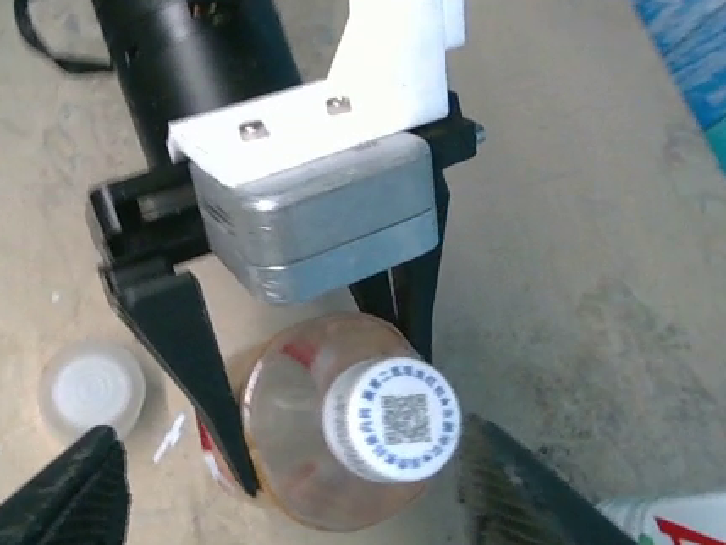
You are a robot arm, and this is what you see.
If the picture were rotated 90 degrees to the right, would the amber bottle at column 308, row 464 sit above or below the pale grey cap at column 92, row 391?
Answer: below
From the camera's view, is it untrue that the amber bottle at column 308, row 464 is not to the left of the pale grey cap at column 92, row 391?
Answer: no
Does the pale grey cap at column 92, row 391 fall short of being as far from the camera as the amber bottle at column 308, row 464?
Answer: no
